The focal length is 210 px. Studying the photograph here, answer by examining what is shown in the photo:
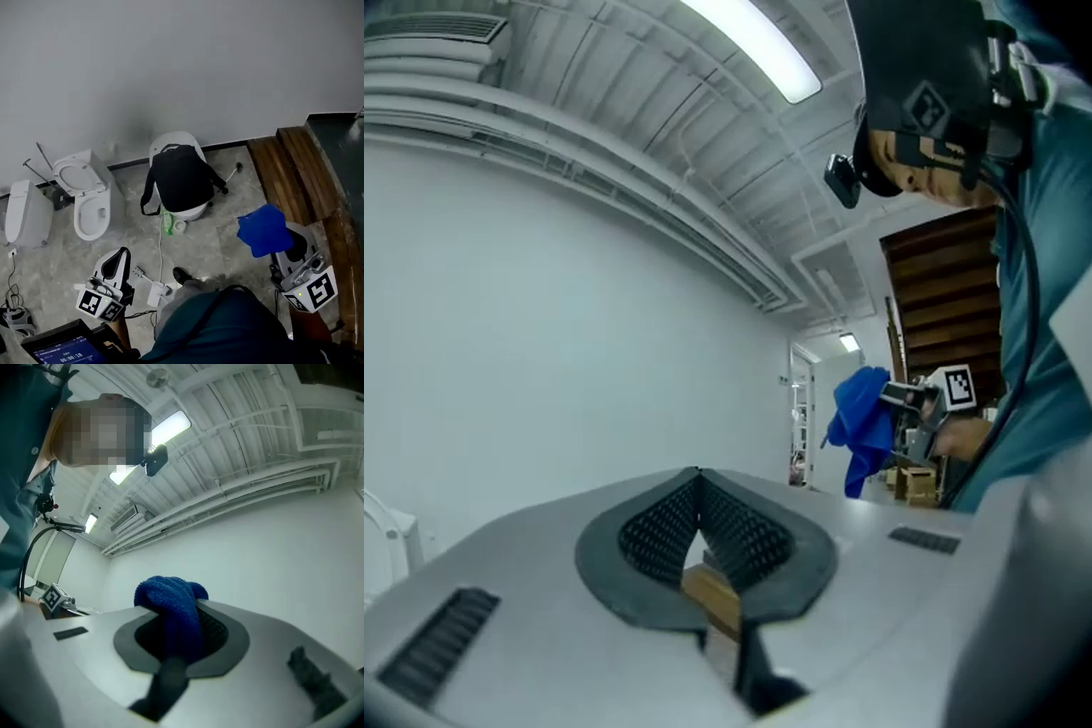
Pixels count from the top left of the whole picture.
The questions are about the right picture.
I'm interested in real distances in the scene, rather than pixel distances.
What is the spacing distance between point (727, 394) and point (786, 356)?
1311 millimetres

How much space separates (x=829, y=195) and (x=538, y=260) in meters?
1.982

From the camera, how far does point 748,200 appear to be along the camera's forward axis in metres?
1.449

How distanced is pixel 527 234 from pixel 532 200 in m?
0.276

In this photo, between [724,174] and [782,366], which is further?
[782,366]

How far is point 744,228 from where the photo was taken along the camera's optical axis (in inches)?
67.10

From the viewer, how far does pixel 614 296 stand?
116.0cm

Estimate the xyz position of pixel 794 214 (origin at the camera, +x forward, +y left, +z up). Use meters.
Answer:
(1.549, -0.571, 1.206)

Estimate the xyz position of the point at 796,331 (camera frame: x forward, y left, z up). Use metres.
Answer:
(2.986, -0.972, 0.446)

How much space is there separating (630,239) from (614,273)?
33.8 cm

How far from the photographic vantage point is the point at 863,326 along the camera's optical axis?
8.705ft

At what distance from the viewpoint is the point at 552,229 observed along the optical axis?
0.879 metres

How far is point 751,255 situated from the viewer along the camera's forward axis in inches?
68.89

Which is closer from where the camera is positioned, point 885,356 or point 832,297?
point 832,297

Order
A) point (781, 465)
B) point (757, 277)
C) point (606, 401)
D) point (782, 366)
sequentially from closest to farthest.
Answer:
point (606, 401) < point (757, 277) < point (781, 465) < point (782, 366)

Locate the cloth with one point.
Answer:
[862, 427]

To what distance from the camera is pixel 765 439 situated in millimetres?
2109

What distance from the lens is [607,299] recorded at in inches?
44.13
